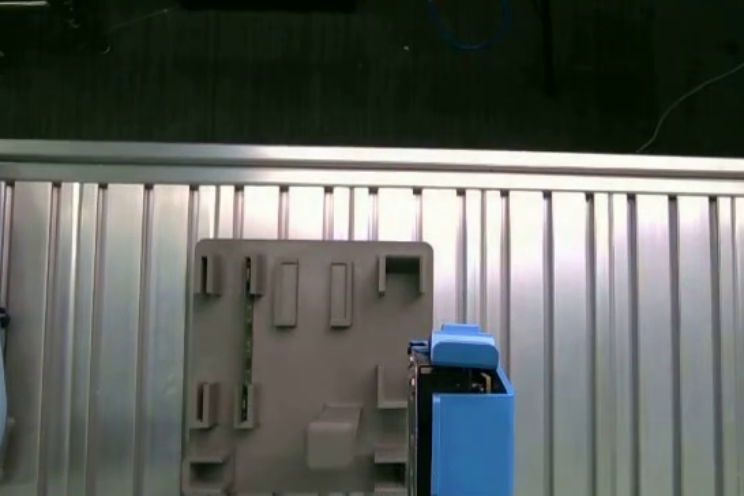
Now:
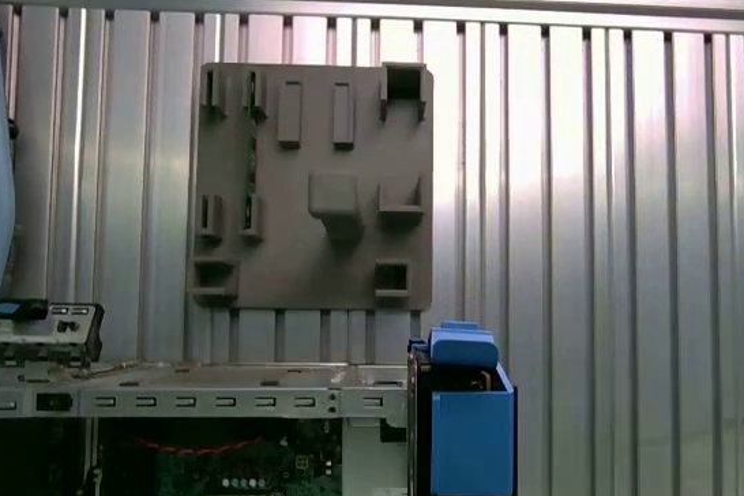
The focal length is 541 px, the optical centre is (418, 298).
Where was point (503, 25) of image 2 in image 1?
[504, 191]
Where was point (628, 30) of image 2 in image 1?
[632, 194]
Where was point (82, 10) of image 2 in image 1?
[75, 184]
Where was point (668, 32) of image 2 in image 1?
[672, 195]
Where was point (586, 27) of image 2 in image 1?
[589, 192]
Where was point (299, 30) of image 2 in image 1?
[295, 201]
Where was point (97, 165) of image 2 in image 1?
[90, 345]
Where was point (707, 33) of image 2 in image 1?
[712, 196]
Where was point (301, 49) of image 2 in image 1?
[297, 221]
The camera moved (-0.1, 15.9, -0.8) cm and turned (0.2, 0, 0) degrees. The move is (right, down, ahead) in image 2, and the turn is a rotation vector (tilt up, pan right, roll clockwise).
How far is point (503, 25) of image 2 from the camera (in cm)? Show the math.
Match in image 1: (504, 191)
Lens distortion: small
Without the rotation = (504, 191) rotated by (-0.2, 0, 0) degrees = (504, 193)
Parallax in y = 193 - 25 = 168 px
Pixels from centre = 193 - 298 = -105 px
Depth = (focal length * move down - pixels from centre * move ahead) / parallax = (541 * 15.9 - (-105) * (-0.8)) / 168 = (8601.9 - 84) / 168 = 8517.9 / 168 = 50.7 cm
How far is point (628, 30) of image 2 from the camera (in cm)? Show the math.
Match in image 1: (632, 194)
Lens distortion: small
Without the rotation = (632, 194) rotated by (-0.2, 0, 0) degrees = (632, 196)
Parallax in y = 196 - 30 = 166 px
Pixels from centre = 196 - 298 = -102 px
Depth = (focal length * move down - pixels from centre * move ahead) / parallax = (541 * 15.9 - (-102) * (-0.8)) / 166 = (8601.9 - 81.6) / 166 = 8520.3 / 166 = 51.3 cm
